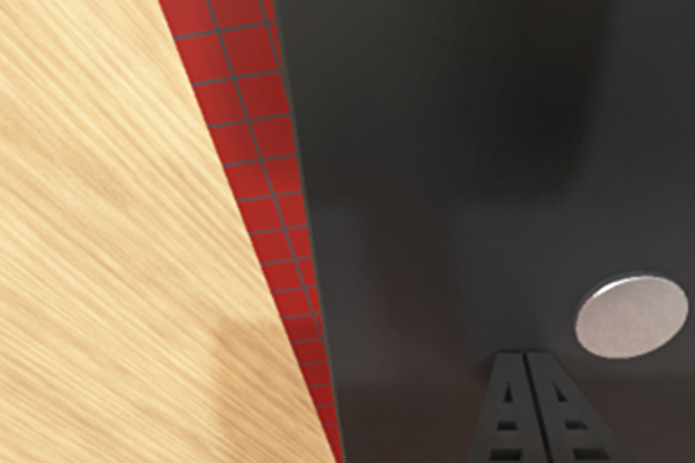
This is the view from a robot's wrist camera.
The side offset from the fingertips to the coin at x=631, y=314 works out to 18 mm right.
The side offset from the fingertips to the box at x=631, y=118 works out to 10 mm right.
The side offset from the fingertips to point x=0, y=155 works out to 105 mm left.
The side offset from the fingertips to point x=202, y=440 works out to 84 mm left.
Counting only the direction the gripper points, point x=202, y=440 is ahead of the jaw tips by 35 mm.
Seen from the camera, the box at x=631, y=118 lies at a depth of 86 mm.
